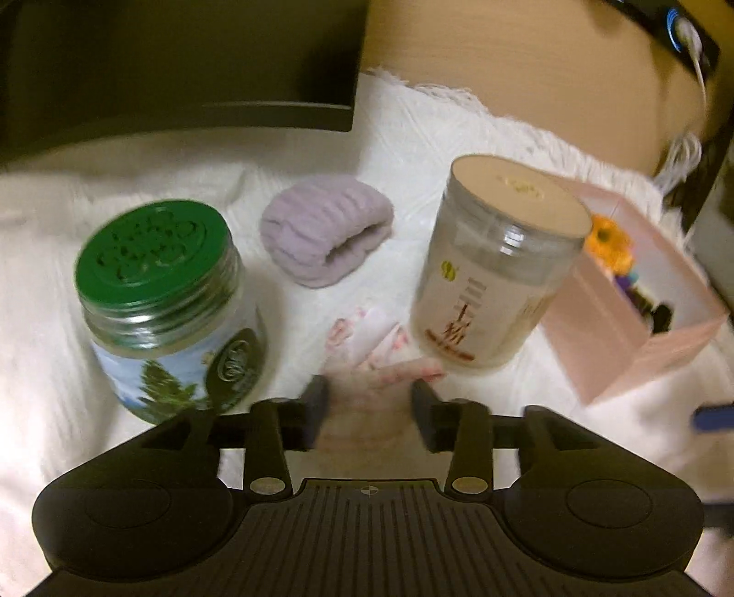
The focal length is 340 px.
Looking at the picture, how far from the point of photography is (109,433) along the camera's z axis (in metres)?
0.121

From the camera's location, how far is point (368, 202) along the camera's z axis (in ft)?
0.713

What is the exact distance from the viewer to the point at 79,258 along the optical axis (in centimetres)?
9.5

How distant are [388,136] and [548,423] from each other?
0.877ft

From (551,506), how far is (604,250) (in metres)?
0.243

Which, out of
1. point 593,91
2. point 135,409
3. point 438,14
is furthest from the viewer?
point 593,91

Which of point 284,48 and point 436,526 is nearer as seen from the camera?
point 436,526

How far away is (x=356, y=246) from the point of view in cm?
22.5

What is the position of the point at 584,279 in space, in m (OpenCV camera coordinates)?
(0.129, -0.013, 0.181)

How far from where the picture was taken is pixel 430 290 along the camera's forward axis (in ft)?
0.562

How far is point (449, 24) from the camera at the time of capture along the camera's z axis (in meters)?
0.259

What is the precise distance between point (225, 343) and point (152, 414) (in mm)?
47

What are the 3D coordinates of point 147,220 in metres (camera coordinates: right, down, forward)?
(-0.090, -0.033, 0.115)

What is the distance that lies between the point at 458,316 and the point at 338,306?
0.075 metres

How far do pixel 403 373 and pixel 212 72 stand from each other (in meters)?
0.214

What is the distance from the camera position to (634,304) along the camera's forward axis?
0.201 meters

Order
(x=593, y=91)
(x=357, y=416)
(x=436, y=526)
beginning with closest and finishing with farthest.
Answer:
(x=436, y=526), (x=357, y=416), (x=593, y=91)

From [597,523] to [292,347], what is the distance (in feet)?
0.532

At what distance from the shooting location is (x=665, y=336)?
0.143 metres

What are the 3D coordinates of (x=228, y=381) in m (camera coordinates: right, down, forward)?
(-0.056, 0.031, 0.124)

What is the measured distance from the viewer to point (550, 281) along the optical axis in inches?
5.43

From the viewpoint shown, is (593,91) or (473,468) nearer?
(473,468)
